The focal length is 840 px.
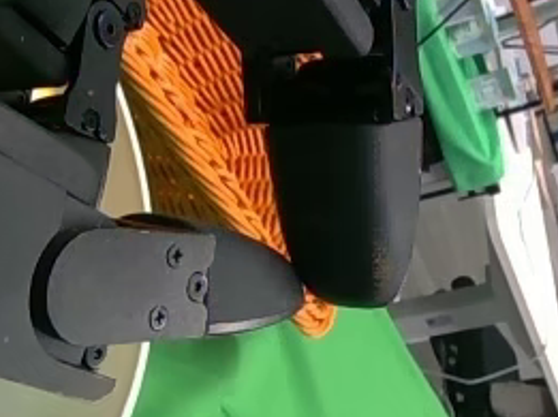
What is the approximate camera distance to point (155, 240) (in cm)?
11.4

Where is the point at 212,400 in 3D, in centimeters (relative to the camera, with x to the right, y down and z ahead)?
(-3.6, 10.4, 46.9)

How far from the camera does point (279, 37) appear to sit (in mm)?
125

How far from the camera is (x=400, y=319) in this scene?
1522 mm

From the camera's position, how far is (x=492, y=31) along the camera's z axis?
1.083 metres

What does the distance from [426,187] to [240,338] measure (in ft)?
2.359

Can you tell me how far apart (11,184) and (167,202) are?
11.90 inches

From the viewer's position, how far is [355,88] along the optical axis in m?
0.142

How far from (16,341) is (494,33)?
1.076 meters

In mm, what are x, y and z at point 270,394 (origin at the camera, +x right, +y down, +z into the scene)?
(-5, 117, 545)

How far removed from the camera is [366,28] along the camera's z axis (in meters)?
0.127

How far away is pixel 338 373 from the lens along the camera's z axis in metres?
0.660

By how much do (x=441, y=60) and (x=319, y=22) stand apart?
3.165 feet

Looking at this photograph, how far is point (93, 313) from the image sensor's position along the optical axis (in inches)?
4.08

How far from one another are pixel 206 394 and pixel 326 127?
340mm

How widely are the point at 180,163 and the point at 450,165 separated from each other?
0.840m

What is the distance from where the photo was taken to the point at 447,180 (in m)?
1.183

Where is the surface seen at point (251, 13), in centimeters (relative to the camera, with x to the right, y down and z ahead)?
(-0.4, -2.8, 12.0)
